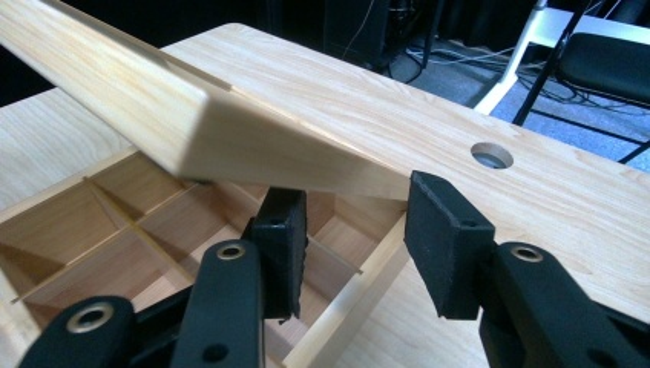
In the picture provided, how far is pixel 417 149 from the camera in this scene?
407 mm

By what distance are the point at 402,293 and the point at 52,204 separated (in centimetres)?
27.7

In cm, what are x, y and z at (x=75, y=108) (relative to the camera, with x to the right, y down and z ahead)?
(-33.5, -10.2, 44.5)

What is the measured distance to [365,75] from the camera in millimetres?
533

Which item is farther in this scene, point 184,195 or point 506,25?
point 506,25

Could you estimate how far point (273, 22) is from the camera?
54.04 inches

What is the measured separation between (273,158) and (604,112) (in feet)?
6.742

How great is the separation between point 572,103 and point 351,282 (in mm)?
1926

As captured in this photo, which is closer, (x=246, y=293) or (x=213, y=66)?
(x=246, y=293)

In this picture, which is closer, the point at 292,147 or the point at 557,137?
the point at 292,147

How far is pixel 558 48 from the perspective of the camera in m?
0.981

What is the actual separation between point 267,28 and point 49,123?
1.110 meters

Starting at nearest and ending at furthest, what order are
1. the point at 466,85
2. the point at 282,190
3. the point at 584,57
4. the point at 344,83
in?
the point at 282,190
the point at 344,83
the point at 584,57
the point at 466,85

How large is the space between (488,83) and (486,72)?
0.121m

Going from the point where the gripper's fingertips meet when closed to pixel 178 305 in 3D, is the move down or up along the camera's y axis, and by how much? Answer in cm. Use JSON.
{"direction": "down", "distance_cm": 1.7}

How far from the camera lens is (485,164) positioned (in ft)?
1.322

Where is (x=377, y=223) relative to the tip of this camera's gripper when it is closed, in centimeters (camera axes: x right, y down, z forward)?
(3.6, 2.7, 16.8)

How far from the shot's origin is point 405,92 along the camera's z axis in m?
0.501

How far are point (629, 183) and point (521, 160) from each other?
0.115m

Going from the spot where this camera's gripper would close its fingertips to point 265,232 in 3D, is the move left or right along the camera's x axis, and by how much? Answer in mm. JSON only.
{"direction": "left", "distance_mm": 22}

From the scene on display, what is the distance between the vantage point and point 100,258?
0.214 metres

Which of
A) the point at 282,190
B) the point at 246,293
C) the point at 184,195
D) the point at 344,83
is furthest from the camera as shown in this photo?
the point at 344,83

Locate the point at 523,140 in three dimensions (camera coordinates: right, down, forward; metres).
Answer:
(0.257, -0.056, 0.427)

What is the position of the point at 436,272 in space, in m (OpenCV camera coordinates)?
(0.028, 0.022, 0.083)

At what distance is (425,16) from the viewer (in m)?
1.851

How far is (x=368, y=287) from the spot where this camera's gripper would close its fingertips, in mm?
104

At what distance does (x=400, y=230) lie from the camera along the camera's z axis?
0.228 meters
